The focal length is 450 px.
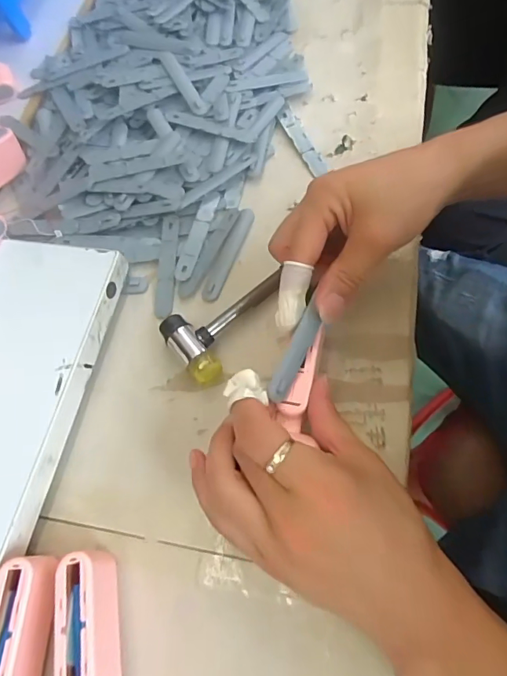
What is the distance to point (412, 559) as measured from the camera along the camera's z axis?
0.24 m

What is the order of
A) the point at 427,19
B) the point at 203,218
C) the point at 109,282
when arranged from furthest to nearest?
the point at 427,19 > the point at 203,218 > the point at 109,282

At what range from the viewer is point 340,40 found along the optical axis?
46.2 centimetres

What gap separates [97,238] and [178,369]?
14.6cm

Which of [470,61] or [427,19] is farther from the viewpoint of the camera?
[470,61]

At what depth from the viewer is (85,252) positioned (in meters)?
0.37

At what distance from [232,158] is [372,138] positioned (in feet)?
0.44

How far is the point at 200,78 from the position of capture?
0.44 m

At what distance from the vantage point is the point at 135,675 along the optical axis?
0.985 feet

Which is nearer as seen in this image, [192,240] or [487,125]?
[487,125]

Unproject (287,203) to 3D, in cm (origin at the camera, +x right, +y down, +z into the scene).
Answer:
(3.2, -12.8, 39.9)

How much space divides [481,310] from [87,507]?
446mm

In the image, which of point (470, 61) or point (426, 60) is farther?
point (470, 61)

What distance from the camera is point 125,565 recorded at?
0.32m

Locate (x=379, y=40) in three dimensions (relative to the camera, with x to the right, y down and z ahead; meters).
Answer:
(0.138, -0.328, 0.453)

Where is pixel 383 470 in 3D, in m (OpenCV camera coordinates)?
(0.074, 0.072, 0.256)

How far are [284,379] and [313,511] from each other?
8.5cm

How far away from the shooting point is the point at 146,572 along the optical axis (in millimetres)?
316

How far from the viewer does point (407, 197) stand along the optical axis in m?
0.27

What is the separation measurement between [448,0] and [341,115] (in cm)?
50.0

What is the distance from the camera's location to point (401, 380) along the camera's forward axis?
0.33m

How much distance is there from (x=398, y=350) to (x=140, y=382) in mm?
203

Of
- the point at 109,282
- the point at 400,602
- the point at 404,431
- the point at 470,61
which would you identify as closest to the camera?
the point at 400,602
